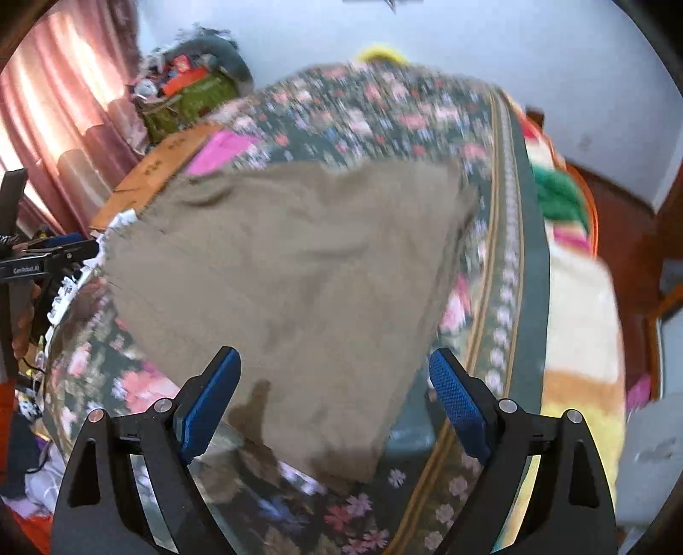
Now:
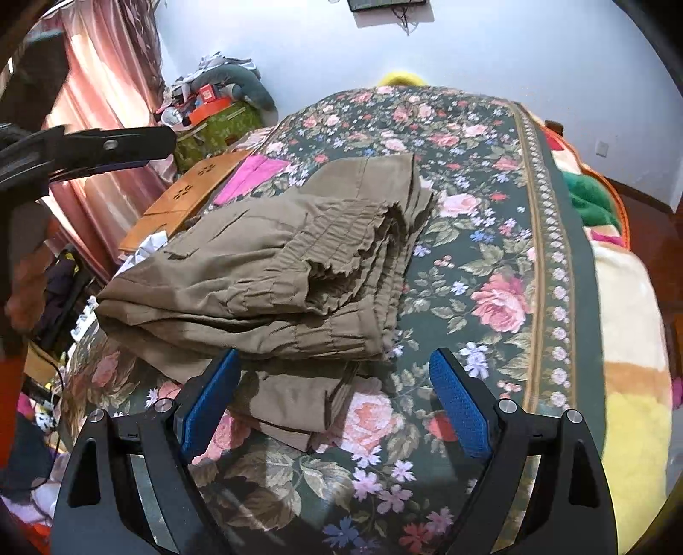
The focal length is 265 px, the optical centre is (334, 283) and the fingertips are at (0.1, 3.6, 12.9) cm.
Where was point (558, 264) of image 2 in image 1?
[509, 264]
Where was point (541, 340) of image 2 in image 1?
[479, 342]
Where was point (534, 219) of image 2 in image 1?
[493, 213]
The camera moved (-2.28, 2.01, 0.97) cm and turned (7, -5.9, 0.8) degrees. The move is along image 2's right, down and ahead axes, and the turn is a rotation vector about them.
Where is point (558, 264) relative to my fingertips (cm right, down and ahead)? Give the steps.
Match in image 1: (509, 264)
Lens distortion: too large to triangulate
Depth ≈ 16.6 cm
Right of the camera ≈ 19.3 cm
Down from the camera ≈ -1.6 cm
From the fingertips = (right, down, depth) - fingertips = (19.3, -1.6, 16.6) - (0.1, 3.6, 12.9) = (19.2, -5.2, 3.7) cm
Would the fingertips close on that exact spot? no
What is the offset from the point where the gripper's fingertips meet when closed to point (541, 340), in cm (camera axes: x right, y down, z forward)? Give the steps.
Match in image 1: (479, 342)
Lens distortion: too large to triangulate
Depth ≈ 13.8 cm
Right of the camera ≈ 14.3 cm
Down from the camera ≈ 3.9 cm
From the fingertips = (right, down, depth) - fingertips = (14.3, 3.9, 13.8) - (0.1, 3.6, 12.9) = (14.2, 0.3, 0.9) cm
Would the fingertips close on that exact spot? no
